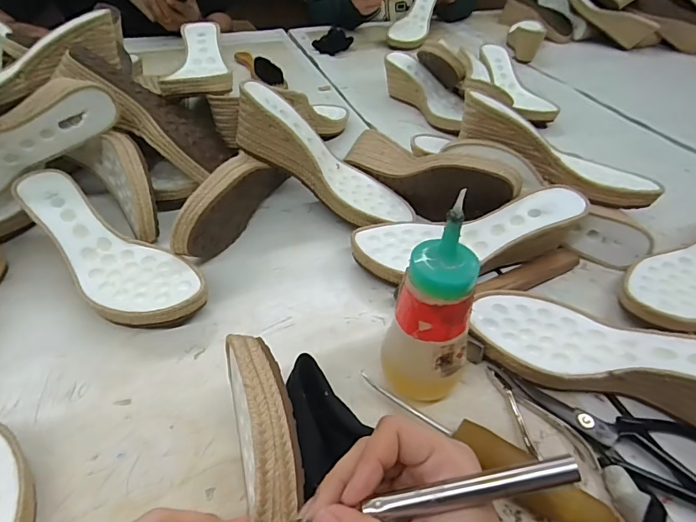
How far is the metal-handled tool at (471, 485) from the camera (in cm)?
21.4
